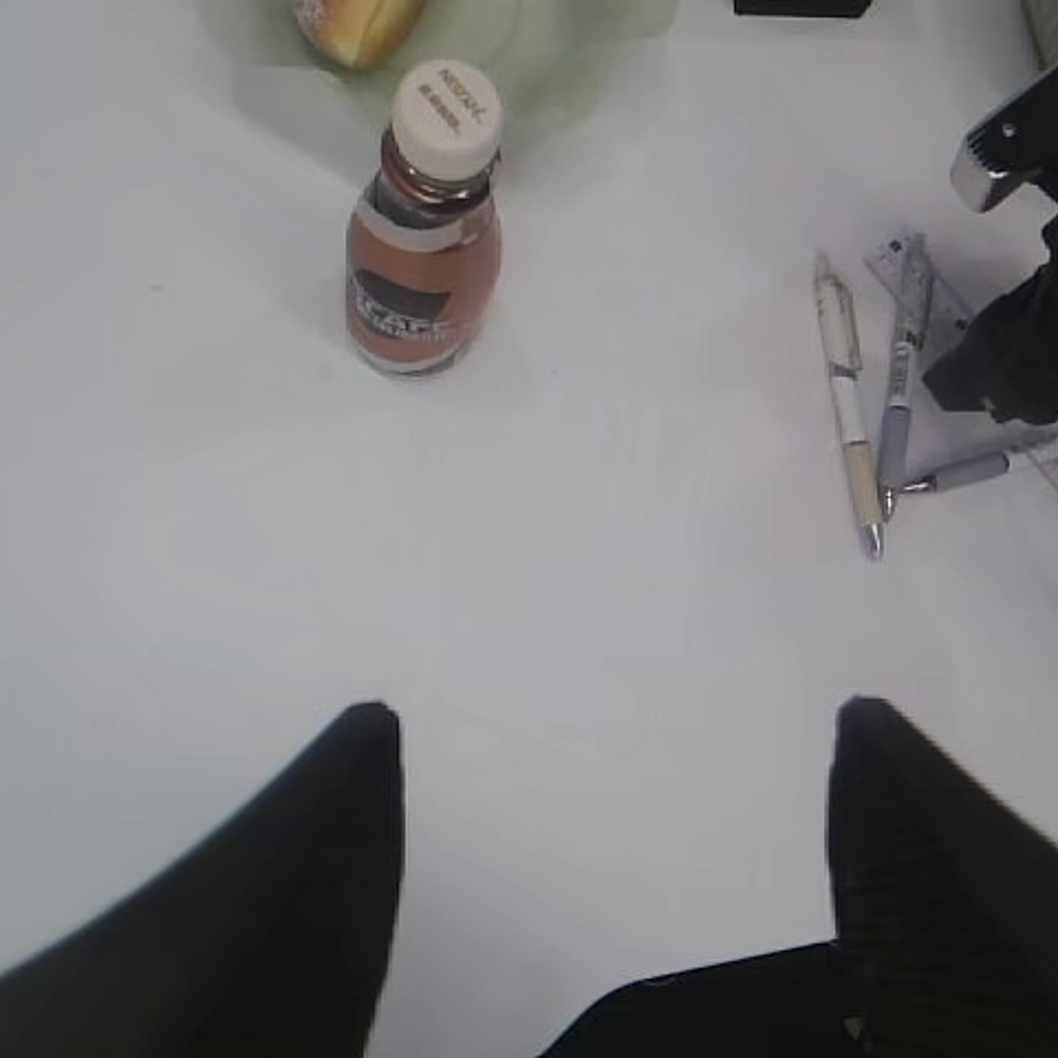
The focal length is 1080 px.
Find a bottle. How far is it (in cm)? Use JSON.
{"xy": [424, 232], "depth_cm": 35.9}
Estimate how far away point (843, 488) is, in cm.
50.4
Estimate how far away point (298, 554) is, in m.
0.440
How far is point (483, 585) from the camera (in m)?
0.455
